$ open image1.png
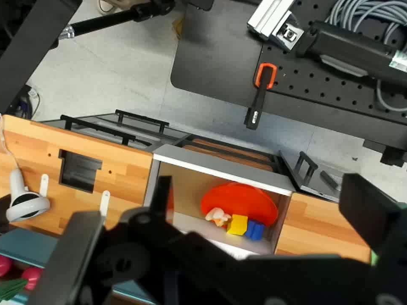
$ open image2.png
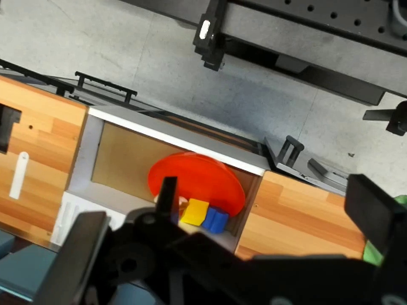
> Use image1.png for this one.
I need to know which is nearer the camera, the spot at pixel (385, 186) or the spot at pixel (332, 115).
spot at pixel (332, 115)
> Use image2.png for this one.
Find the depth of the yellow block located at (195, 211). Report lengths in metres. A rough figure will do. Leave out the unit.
0.62
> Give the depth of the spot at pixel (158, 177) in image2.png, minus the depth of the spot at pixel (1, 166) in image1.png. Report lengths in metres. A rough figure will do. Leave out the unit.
-0.23
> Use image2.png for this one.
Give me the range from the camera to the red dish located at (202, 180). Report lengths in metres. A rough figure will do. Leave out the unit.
0.60
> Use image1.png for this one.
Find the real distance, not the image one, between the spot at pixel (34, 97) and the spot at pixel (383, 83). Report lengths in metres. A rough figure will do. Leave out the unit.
1.46
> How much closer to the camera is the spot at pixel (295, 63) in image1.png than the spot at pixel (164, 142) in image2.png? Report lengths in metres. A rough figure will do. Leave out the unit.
0.11
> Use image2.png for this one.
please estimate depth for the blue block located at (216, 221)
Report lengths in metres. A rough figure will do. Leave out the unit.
0.60
